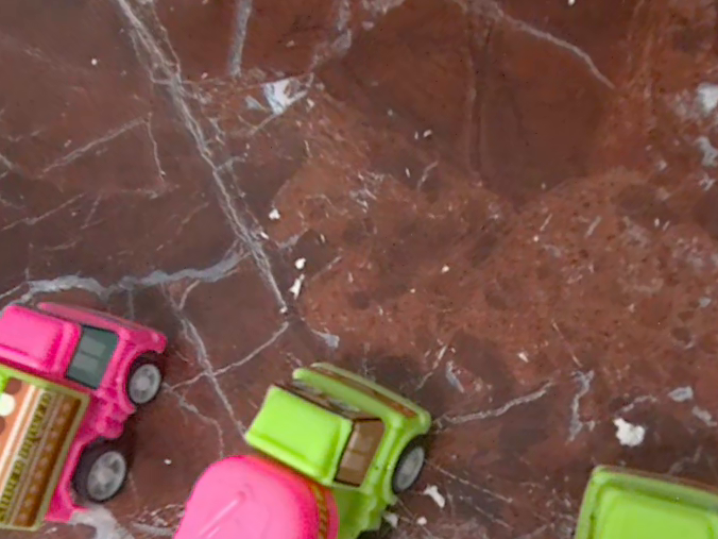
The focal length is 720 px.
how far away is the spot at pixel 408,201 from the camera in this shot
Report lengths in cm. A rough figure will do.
18
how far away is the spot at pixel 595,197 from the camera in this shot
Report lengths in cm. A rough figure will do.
16
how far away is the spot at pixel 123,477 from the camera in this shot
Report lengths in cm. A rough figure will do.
18
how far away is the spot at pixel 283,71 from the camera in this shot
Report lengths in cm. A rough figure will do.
21
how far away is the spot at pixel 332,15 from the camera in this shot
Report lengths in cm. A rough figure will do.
21
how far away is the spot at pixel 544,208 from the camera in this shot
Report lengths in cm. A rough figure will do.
16
